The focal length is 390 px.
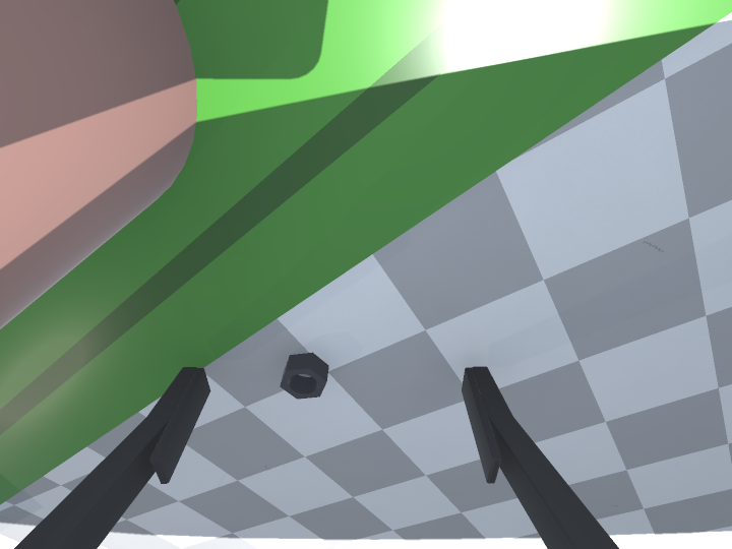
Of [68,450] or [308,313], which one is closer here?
[308,313]

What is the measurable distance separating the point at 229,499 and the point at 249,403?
0.226 ft

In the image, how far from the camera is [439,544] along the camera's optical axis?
0.19 m

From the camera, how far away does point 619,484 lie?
0.16m

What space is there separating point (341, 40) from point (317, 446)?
0.13 metres

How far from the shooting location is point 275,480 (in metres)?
0.16

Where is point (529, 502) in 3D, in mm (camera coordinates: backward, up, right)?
(-86, -51, 36)

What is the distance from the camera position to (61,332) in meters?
0.12

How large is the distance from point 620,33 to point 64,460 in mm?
221

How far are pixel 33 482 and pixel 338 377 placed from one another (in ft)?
0.49

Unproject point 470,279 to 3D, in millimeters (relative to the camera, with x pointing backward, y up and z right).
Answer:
(-103, -1, 28)

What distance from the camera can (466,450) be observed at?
146 mm

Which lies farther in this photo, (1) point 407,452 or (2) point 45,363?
(1) point 407,452

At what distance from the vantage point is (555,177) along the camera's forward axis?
87 millimetres

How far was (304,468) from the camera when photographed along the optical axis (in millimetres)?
154

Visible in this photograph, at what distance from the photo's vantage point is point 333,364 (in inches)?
4.78

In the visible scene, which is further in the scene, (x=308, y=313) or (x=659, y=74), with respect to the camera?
(x=308, y=313)
